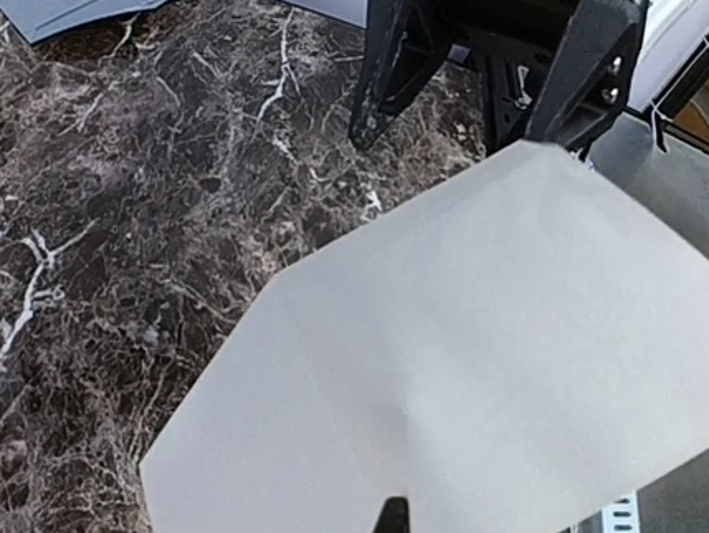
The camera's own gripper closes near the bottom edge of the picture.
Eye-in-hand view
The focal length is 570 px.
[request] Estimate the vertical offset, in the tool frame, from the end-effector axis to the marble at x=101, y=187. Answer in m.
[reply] You'd move 0.047m down.
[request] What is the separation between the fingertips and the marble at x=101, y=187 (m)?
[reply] Estimated at 0.368m.
